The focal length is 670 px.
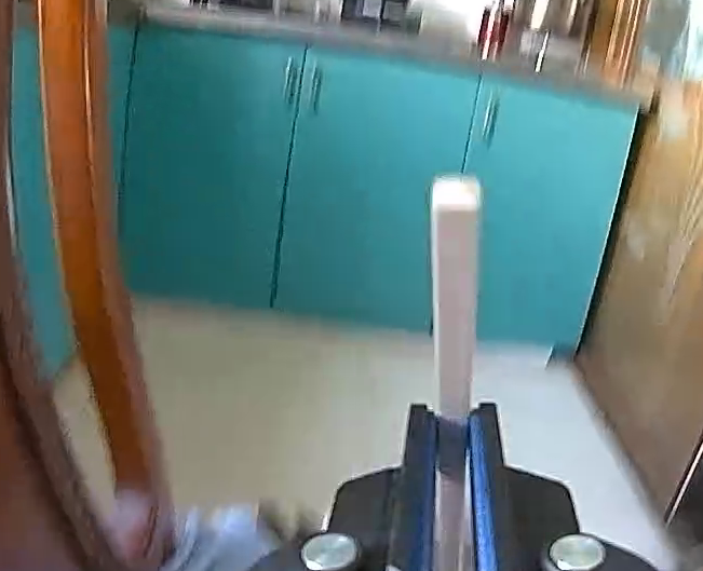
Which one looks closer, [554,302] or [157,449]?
[157,449]

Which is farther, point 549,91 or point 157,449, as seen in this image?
point 549,91

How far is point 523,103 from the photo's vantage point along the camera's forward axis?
1.521 m

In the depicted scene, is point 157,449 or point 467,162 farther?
point 467,162

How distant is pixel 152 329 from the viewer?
1.654 metres

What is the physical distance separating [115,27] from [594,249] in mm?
1303

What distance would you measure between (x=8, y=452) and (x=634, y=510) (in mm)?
1292

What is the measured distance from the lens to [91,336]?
37.2 cm

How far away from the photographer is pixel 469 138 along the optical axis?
5.110ft

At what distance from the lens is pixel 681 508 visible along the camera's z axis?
123.7 cm

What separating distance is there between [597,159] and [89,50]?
58.17 inches

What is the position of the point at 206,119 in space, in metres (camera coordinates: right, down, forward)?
(-0.354, -0.393, 1.540)

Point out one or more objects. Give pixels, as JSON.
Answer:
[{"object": "white chopstick", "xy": [456, 269]}]

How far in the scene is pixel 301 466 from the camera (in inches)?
49.47

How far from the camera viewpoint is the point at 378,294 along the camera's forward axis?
1712 millimetres

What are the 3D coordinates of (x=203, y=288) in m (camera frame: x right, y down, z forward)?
(-0.387, 0.009, 1.707)

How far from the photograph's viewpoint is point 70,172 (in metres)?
0.334

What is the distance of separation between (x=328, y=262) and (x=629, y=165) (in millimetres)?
827
